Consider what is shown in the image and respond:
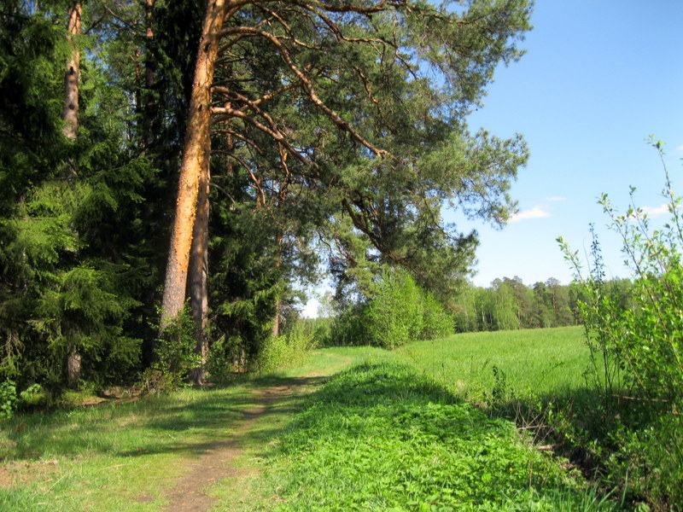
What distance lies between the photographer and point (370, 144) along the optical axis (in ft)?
43.8

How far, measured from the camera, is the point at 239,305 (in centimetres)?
2003

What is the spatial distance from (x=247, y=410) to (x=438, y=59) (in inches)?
381

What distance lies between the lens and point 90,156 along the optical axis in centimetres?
1184

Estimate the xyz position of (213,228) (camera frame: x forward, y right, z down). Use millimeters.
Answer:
(20531, -5344, -1154)

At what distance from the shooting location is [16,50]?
7645mm

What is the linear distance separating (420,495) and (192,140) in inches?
444

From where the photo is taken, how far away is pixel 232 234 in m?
20.6

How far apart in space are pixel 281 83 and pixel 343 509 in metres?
14.1

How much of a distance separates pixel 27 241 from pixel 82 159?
2188 mm

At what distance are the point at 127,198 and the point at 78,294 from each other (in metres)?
3.38

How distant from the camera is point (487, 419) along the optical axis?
20.6 feet

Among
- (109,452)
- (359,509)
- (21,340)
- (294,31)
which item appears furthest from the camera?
(294,31)

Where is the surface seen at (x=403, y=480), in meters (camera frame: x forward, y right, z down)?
(4.74, 0.59, 2.15)

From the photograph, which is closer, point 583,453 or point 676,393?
point 676,393

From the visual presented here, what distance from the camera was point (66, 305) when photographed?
1085cm

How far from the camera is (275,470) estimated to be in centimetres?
573

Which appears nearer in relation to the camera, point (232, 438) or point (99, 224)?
point (232, 438)

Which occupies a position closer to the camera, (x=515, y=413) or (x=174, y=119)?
(x=515, y=413)

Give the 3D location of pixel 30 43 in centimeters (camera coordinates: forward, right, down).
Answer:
(765, -482, -329)

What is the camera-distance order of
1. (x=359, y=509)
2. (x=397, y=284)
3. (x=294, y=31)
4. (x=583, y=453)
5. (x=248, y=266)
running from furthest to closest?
1. (x=397, y=284)
2. (x=248, y=266)
3. (x=294, y=31)
4. (x=583, y=453)
5. (x=359, y=509)

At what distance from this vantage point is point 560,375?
345 inches

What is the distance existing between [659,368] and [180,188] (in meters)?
11.5
